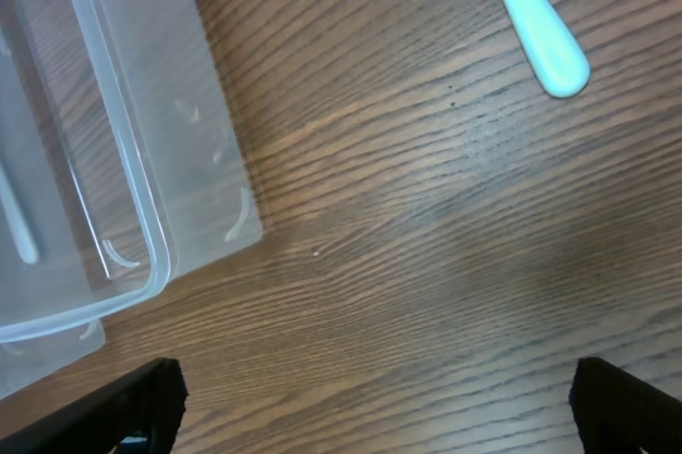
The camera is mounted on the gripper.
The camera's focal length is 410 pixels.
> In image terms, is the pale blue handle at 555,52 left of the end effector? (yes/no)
No
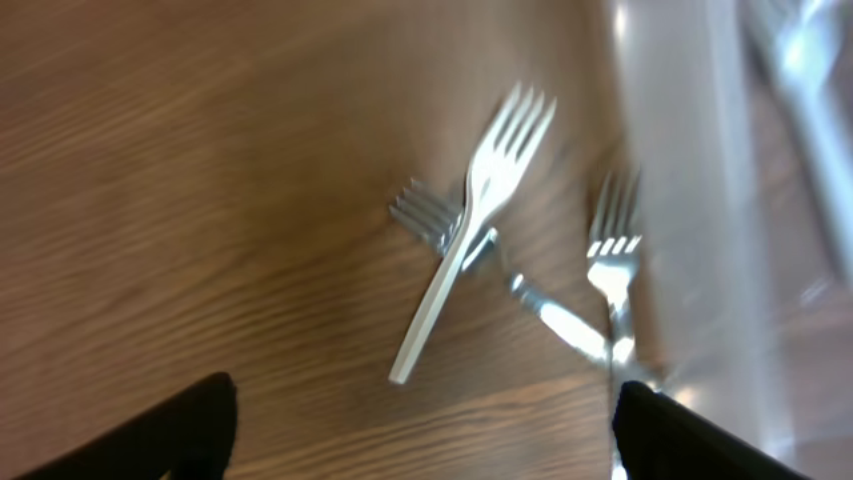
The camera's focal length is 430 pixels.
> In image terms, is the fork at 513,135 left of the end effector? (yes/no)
No
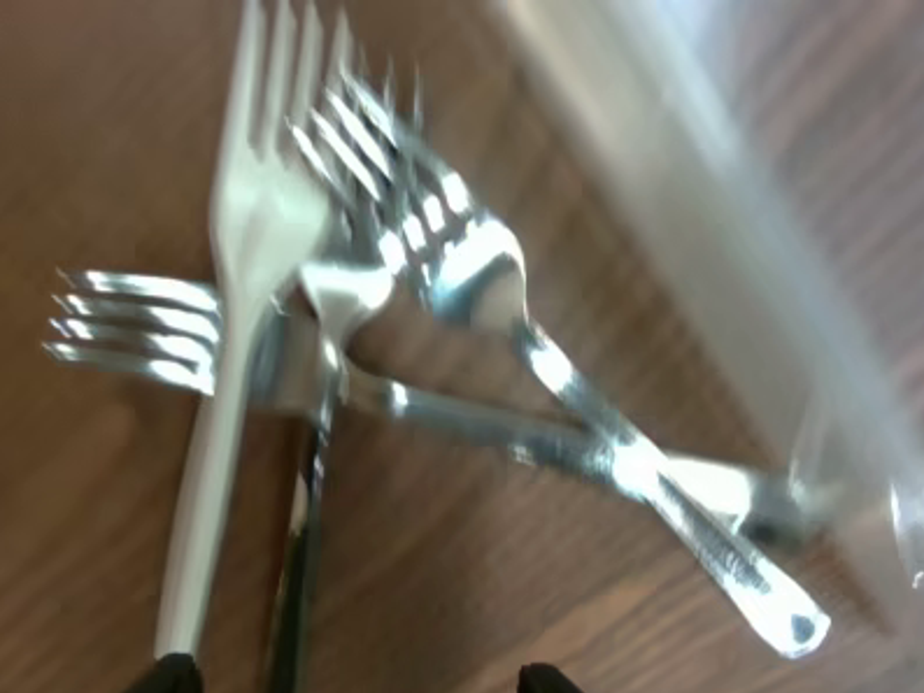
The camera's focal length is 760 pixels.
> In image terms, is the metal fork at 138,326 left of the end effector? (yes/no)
Yes
